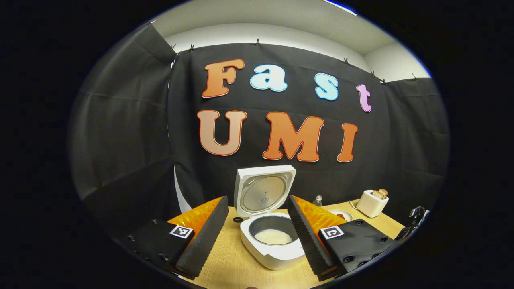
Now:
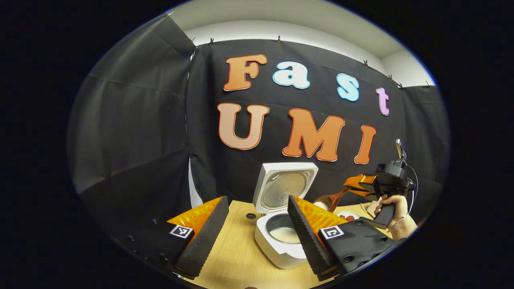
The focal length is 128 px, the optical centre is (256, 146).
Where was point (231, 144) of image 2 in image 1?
[212, 151]
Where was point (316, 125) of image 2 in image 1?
[294, 127]
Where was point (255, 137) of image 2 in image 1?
[235, 142]
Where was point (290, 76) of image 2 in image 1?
[267, 79]
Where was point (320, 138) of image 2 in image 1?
[300, 139]
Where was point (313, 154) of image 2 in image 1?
[294, 155]
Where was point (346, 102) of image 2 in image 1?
[325, 102]
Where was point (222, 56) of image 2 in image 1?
[201, 63]
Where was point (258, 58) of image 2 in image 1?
[236, 63]
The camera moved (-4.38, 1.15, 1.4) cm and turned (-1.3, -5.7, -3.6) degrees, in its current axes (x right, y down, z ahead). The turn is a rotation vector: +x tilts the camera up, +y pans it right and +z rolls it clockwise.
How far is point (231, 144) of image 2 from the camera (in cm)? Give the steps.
Match in image 1: (212, 151)
Lens distortion: small
Without the rotation = (212, 151) rotated by (1.3, 5.7, 3.6) degrees = (226, 146)
Shift in x = 226 - 231 = -5 px, too small to triangulate
Depth ≈ 80.3 cm
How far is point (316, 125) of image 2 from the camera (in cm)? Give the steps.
Match in image 1: (294, 127)
Lens distortion: small
Without the rotation = (294, 127) rotated by (1.3, 5.7, 3.6) degrees = (310, 126)
Shift in x = 310 - 316 = -6 px, too small to triangulate
Depth ≈ 68.1 cm
